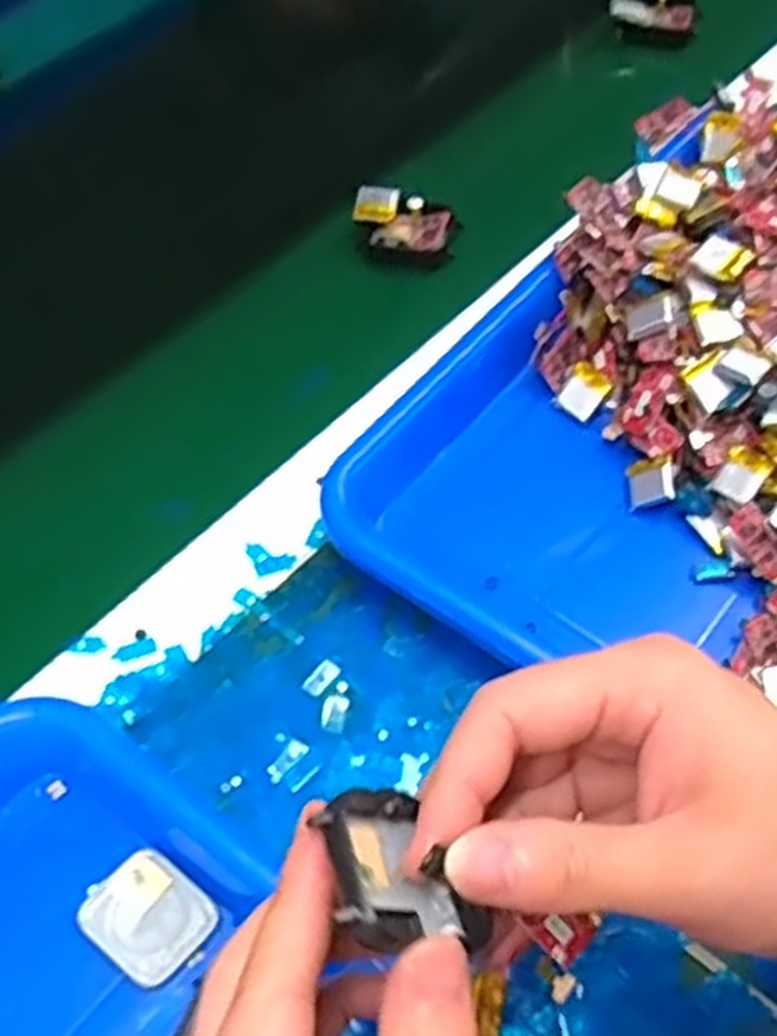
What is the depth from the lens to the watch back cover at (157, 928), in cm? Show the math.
Edges: (106, 876), (191, 960)
Physical size parallel to the image plane ≈ 3.9 cm
Size in pixels = √((191 − 106)² + (960 − 876)²) = 120 px
Focal length ≈ 990 px
Distance from the camera = focal length × physical size ÷ size in pixels = 990 × 3.9 ÷ 120 = 32.2 cm
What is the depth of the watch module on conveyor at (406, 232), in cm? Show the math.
Edges: (353, 225), (460, 225)
Physical size parallel to the image plane ≈ 5.3 cm
Size in pixels = 460 − 353 = 107 px
Distance from the camera = focal length × physical size ÷ size in pixels = 990 × 5.3 ÷ 107 = 49.0 cm
